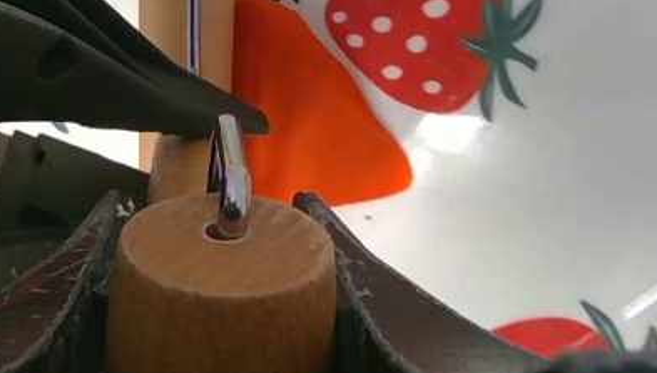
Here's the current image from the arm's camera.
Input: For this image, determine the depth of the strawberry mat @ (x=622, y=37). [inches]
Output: 7.4
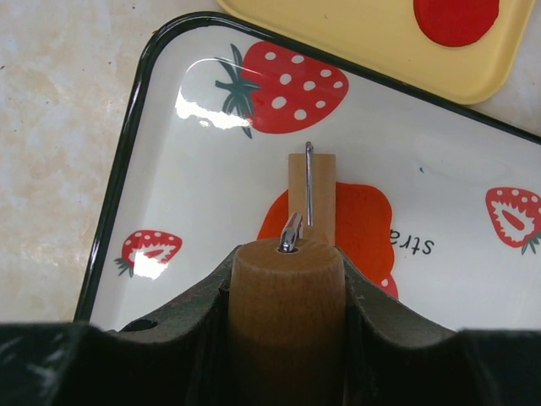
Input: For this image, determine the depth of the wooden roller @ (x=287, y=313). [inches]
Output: 3.7
